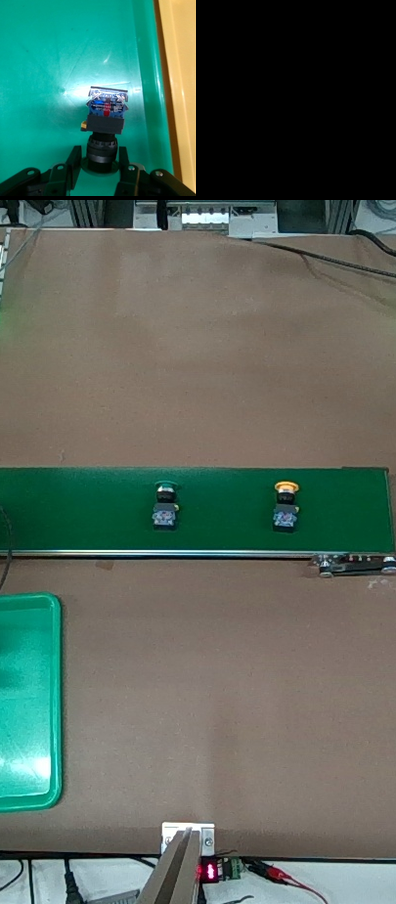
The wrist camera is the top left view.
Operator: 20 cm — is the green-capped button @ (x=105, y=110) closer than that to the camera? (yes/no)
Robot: yes
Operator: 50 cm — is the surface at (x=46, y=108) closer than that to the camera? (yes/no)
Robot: yes
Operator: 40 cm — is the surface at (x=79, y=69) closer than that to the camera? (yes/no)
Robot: yes
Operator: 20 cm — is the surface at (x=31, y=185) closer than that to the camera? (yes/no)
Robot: yes
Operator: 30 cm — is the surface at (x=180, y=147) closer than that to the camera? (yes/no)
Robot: yes
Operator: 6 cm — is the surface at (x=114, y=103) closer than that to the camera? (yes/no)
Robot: no
